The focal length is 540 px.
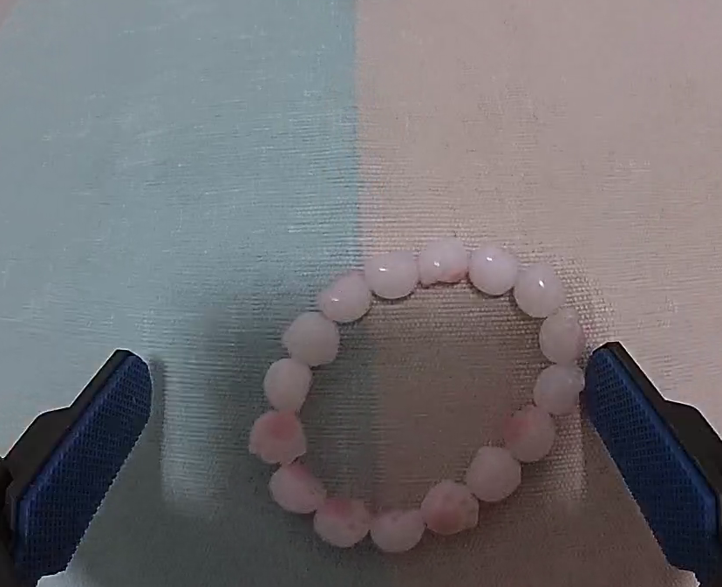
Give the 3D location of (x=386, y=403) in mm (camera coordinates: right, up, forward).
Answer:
(6, -26, 125)

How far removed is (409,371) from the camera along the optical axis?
127 millimetres

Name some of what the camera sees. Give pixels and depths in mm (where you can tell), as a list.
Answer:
- pink bead bracelet (416, 395)
- bed (163, 124): 148 mm

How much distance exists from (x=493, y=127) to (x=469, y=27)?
38 mm

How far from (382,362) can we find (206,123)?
0.279ft

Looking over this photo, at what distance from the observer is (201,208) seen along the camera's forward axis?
0.141m

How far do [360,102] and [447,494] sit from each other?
0.106m

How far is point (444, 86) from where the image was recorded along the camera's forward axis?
0.145m

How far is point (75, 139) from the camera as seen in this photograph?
15.0 cm

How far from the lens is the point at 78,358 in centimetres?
13.4

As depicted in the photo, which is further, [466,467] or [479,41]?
[479,41]

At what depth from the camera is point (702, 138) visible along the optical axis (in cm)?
13.4

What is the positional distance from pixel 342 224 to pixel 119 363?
0.065 metres

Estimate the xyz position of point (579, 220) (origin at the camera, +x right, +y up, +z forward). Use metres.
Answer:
(0.058, 0.018, 0.132)

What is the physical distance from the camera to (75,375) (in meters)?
0.133

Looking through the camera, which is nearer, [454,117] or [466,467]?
[466,467]

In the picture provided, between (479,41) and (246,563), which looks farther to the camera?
(479,41)

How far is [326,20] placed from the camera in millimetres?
154
